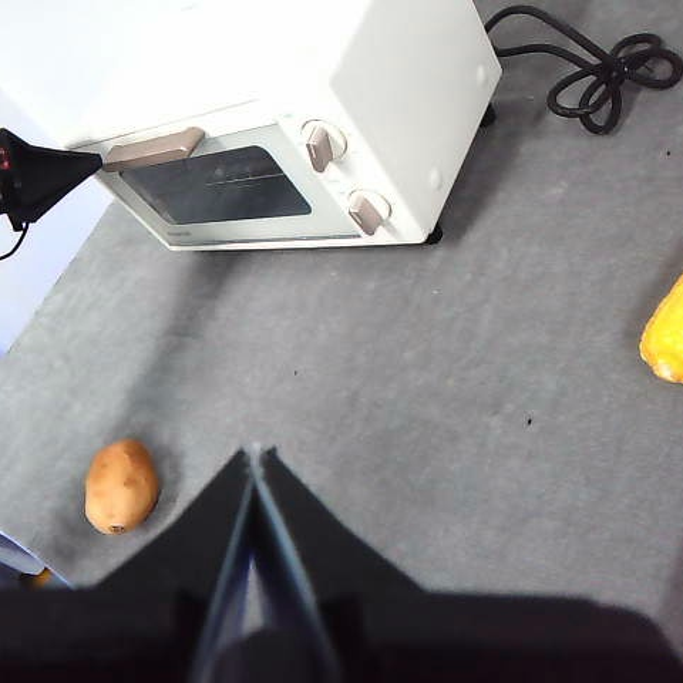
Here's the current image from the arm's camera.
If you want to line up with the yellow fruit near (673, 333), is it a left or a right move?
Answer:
Relative to the end effector, the yellow fruit near (673, 333) falls on the right.
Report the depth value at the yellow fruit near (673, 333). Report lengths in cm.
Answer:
The yellow fruit near (673, 333) lies at roughly 36.7 cm from the camera.
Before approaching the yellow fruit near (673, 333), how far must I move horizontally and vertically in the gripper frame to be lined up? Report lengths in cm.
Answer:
The alignment correction needed for the yellow fruit near (673, 333) in the gripper frame is 23.6 cm right and 5.7 cm down.
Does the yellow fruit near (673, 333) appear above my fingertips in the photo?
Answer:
Yes.
